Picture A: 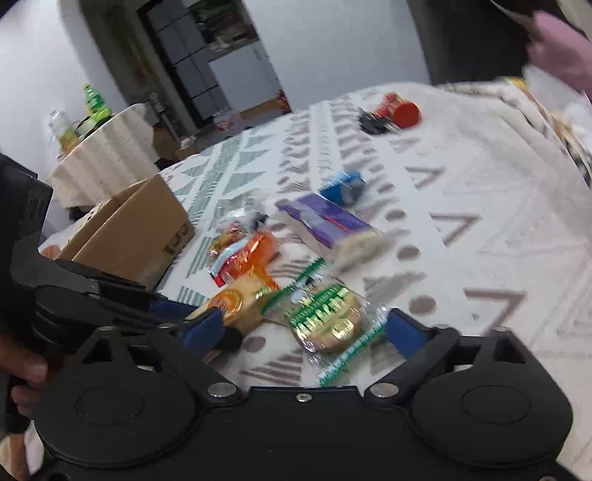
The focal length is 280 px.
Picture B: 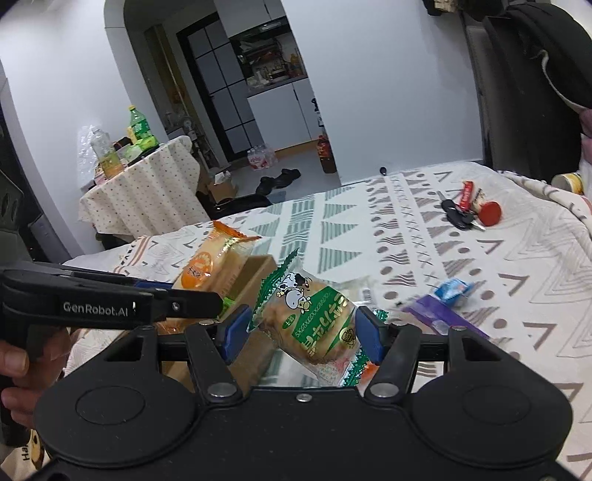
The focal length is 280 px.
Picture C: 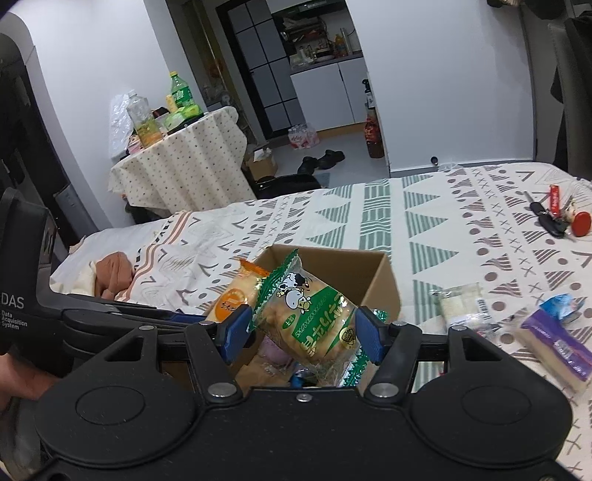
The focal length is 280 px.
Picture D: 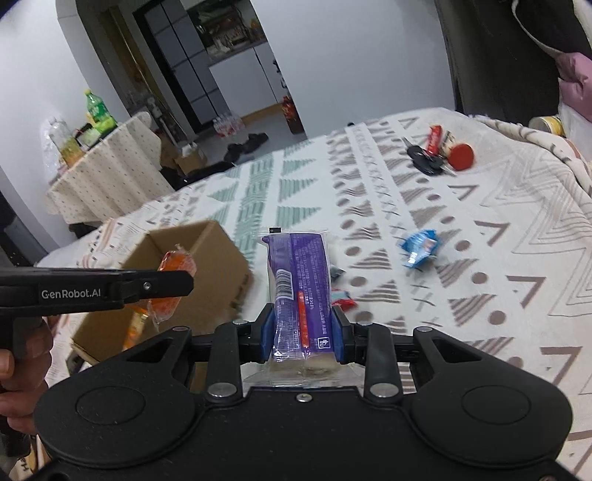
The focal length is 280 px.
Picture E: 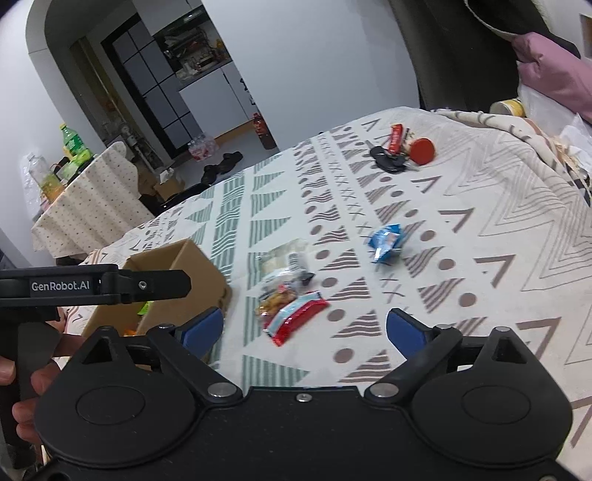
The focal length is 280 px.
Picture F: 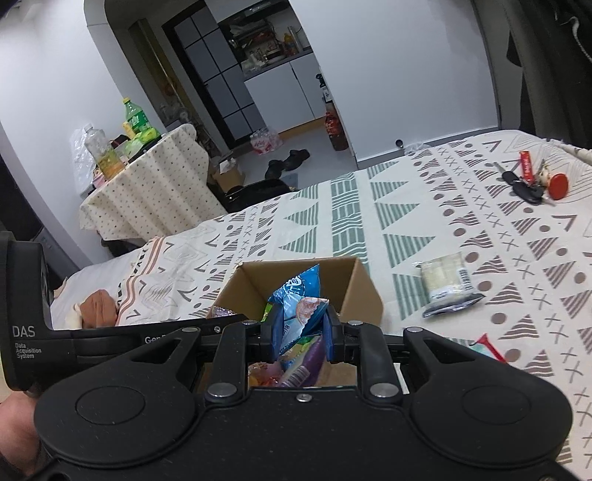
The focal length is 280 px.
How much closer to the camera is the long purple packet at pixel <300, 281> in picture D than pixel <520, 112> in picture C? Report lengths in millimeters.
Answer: 892 millimeters
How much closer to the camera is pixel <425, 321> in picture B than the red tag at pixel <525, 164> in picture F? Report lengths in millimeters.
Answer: 78 millimeters
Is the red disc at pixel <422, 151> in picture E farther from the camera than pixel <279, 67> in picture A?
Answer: no
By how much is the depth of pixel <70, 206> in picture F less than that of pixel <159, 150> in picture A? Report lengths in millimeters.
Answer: 674 millimeters
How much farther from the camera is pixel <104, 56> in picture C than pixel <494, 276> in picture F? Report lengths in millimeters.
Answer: 892 millimeters
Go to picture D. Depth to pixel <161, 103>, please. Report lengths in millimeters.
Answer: around 2730 millimeters
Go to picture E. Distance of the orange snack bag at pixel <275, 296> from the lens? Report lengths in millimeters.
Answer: around 296 millimeters
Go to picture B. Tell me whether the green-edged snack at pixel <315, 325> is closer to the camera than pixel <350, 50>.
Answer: yes
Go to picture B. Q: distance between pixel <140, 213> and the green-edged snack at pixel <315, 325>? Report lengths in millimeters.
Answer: around 1041 millimeters
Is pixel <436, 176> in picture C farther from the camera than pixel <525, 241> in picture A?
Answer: yes
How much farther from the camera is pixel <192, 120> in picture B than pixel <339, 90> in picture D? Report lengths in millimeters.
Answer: 1689 millimeters
